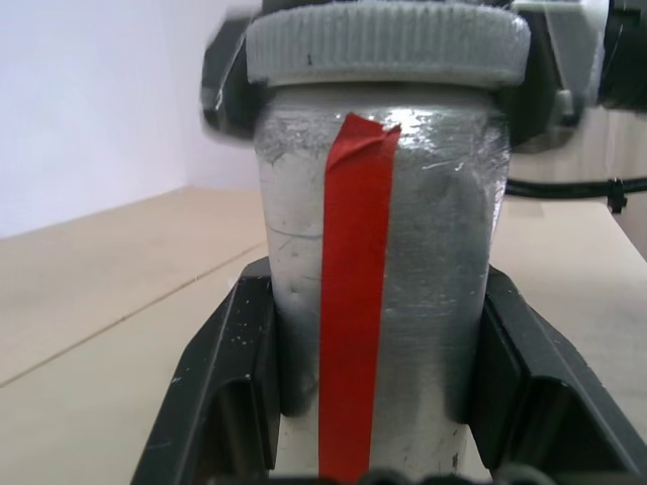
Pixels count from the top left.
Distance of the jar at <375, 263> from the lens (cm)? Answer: around 5.9 cm
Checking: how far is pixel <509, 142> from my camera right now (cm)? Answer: around 6.4 cm
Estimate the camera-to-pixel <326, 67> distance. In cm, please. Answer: around 5.6 cm
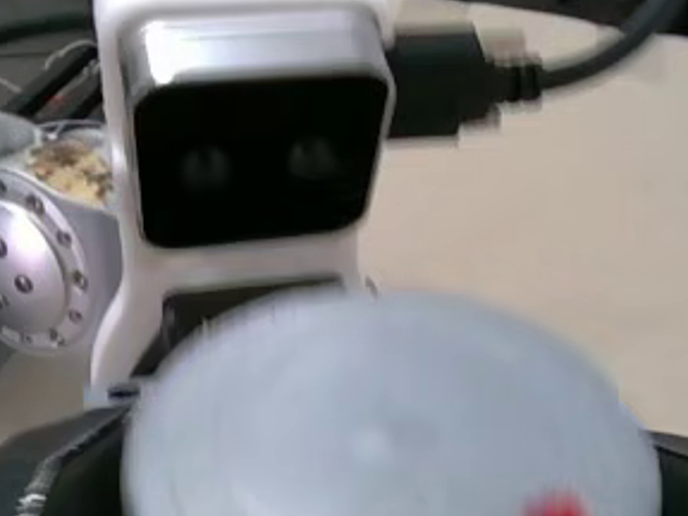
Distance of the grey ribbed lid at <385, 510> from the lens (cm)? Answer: around 7.7 cm
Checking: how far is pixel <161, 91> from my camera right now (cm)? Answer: around 13.8 cm
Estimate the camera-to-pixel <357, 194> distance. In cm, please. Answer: around 16.4 cm
